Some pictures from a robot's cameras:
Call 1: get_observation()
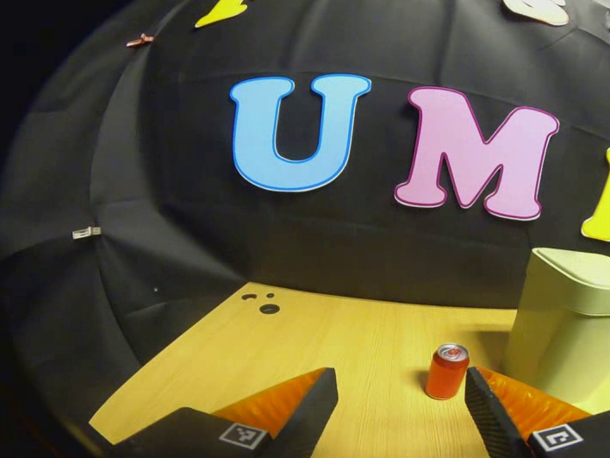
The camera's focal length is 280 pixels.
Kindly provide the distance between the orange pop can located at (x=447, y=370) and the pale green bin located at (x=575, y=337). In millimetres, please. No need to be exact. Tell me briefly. The distance is about 206 millimeters.
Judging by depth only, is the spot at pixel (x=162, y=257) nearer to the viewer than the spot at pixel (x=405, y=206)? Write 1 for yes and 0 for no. 0
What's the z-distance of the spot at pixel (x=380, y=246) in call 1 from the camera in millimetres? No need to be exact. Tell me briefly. Depth: 637 millimeters.
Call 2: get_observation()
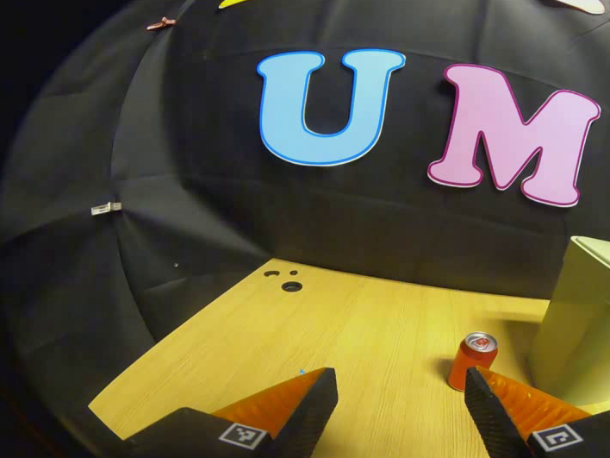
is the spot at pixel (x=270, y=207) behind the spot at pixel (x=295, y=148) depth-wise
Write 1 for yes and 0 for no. 1
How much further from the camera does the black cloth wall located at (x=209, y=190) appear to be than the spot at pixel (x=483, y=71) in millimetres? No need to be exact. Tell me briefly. The black cloth wall located at (x=209, y=190) sits 373 millimeters further back.
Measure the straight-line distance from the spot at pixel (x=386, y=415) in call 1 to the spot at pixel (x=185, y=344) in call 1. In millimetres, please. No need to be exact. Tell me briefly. About 435 millimeters, straight-line.
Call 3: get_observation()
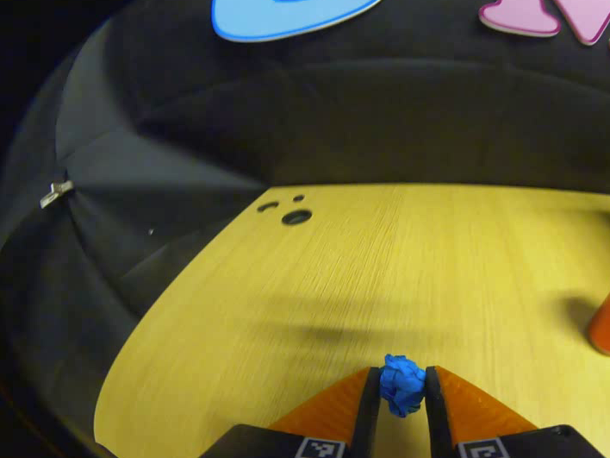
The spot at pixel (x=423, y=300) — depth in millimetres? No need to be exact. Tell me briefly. Maybe 252 millimeters.
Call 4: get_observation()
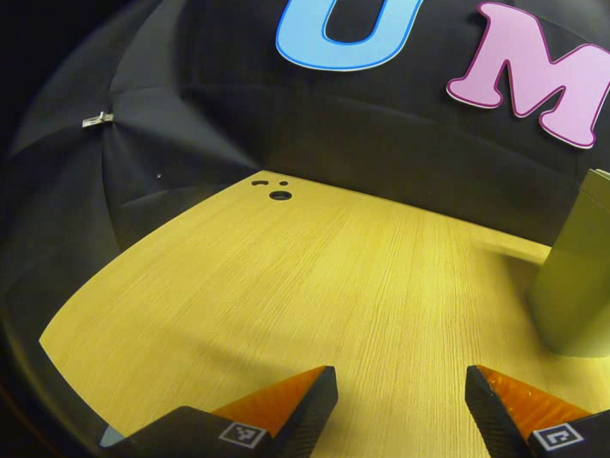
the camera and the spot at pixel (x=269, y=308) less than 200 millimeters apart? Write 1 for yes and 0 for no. 0
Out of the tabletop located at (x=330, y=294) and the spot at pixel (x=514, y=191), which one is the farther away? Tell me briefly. The spot at pixel (x=514, y=191) is further.
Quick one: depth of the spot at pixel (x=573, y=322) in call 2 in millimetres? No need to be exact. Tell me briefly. Approximately 226 millimeters.
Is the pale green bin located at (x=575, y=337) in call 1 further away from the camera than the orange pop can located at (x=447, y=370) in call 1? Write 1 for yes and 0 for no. 0
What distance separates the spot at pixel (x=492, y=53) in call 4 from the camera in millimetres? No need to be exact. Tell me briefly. It's 338 millimeters away.
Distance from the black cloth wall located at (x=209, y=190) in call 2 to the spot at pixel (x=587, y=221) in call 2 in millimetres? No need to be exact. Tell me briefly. Best guess: 964 millimeters.
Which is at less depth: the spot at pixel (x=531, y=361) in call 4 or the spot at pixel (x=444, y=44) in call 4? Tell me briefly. The spot at pixel (x=531, y=361) in call 4 is in front.
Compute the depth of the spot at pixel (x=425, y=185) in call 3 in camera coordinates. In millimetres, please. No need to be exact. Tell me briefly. Estimated at 493 millimeters.
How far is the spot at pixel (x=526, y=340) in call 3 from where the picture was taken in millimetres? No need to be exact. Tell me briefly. 170 millimeters.
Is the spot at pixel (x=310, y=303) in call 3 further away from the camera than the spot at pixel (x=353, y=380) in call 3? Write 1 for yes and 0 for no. 1
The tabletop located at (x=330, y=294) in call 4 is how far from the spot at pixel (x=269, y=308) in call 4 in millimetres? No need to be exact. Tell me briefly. Estimated: 90 millimeters.
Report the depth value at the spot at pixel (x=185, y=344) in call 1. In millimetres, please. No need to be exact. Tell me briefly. Somewhere near 521 millimeters.
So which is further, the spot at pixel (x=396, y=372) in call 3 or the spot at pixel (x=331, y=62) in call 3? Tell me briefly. Farther: the spot at pixel (x=331, y=62) in call 3
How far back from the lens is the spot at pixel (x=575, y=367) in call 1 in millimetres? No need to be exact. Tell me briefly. Close to 201 millimeters.
